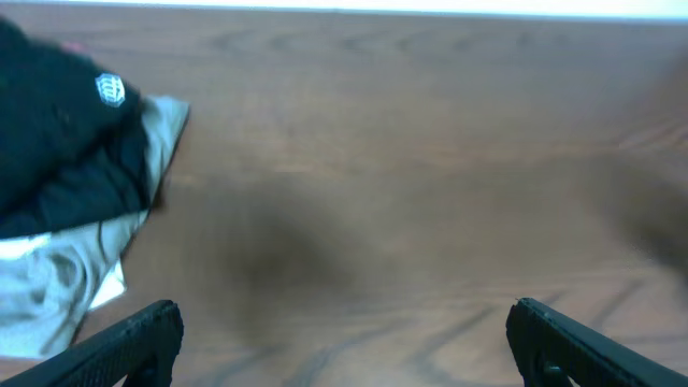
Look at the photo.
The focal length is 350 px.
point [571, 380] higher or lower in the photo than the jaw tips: lower
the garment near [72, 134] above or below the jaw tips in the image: above
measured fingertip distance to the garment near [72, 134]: 28.5 centimetres
